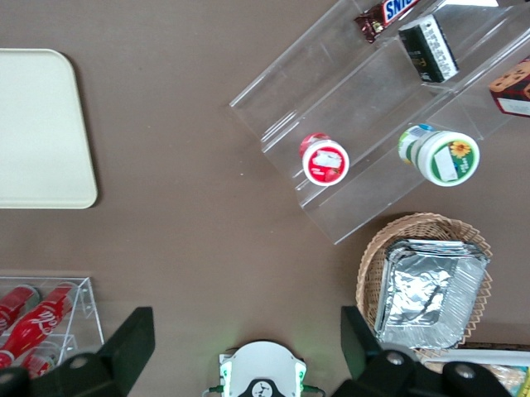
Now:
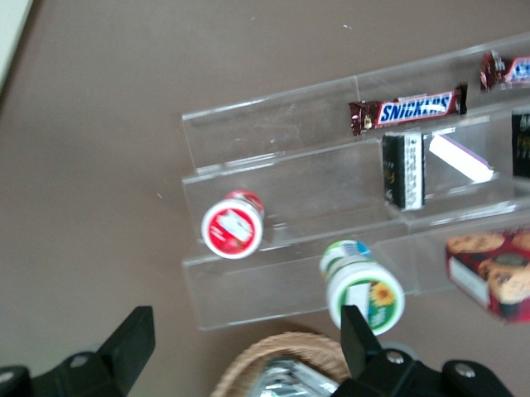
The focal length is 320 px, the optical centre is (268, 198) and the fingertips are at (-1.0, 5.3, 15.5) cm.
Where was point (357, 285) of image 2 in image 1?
[439, 151]
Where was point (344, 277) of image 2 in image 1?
[426, 152]
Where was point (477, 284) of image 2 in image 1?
[529, 104]
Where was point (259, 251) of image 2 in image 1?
[349, 168]
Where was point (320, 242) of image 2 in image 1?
[388, 141]
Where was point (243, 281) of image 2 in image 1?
[348, 196]
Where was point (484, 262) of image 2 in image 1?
[528, 85]
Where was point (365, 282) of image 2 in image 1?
[444, 146]
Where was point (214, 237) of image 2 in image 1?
[316, 175]
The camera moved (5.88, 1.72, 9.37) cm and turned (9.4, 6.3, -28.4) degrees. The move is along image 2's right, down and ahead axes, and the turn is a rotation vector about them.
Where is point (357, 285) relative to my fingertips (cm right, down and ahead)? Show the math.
Match in image 1: (439, 151)
Lens distortion: small
Without the rotation = (439, 151) rotated by (-9.4, -6.3, 28.4) degrees = (388, 278)
Disparity in x = 388 - 357 = 31 px
Pixels from centre = 388 - 268 = 120 px
Depth = (focal length * move right - pixels from centre * move ahead) / disparity = (320 * 5.88 - 120 * 9.37) / 31 = (1881.6 - 1124.4) / 31 = 757.2 / 31 = 24.4 cm
Right of the camera = (x - centre x) * depth / focal length = (357 - 268) * 24.4 / 320 = 6.8 cm
Down from the camera = (y - centre y) * depth / focal length = (285 - 198) * 24.4 / 320 = 6.6 cm
Offset = (right, down, depth) - fingertips = (6.8, 6.6, 24.4) - (-1.0, 5.3, 15.5) = (7.8, 1.3, 8.9) cm
Is that point where the fingertips would close? no
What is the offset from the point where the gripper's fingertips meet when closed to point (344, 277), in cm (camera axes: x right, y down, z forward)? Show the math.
Match in image 1: (426, 152)
Lens distortion: small, but the parallax is too slight for a reliable depth
Depth by eye ~ 24.1 cm
Right of the camera = (x - centre x) * depth / focal length = (344 - 268) * 24.1 / 320 = 5.7 cm
Down from the camera = (y - centre y) * depth / focal length = (277 - 198) * 24.1 / 320 = 5.9 cm
Offset = (right, down, depth) - fingertips = (5.7, 5.9, 24.1) - (-1.0, 5.3, 15.5) = (6.7, 0.6, 8.6) cm
Is that point where the fingertips would close? no
